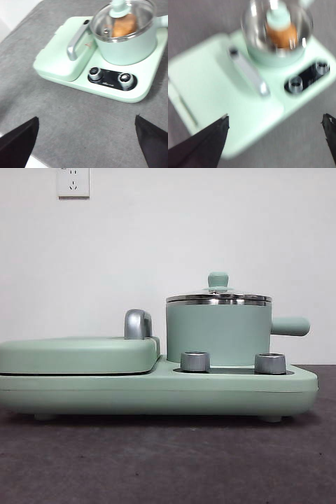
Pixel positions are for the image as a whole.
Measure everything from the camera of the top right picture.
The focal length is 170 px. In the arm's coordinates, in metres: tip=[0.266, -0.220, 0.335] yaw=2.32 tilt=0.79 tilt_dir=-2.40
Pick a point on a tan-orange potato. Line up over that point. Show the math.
Tan-orange potato: pixel (281, 35)
Spot straight below the gripper: (276, 146)
Gap right in the image ≈ 0.012 m
Gap up in the image ≈ 0.208 m
Image right, in the arm's axes = (cos(yaw), sin(yaw)) = (cos(2.32), sin(2.32)) = (-0.681, 0.732)
Image up, in the arm's axes = (-sin(yaw), cos(yaw)) = (-0.732, -0.681)
Move = gap right · image right + gap up · image up = 0.012 · (-0.681, 0.732) + 0.208 · (-0.732, -0.681) = (-0.160, -0.133) m
Target = tip + move = (0.266, -0.220) + (-0.160, -0.133) = (0.106, -0.353) m
Distance to move = √((-0.160)² + (-0.133)²) = 0.208 m
Lined up to begin with (within 0.02 m)? 0.208 ≥ 0.02, so no
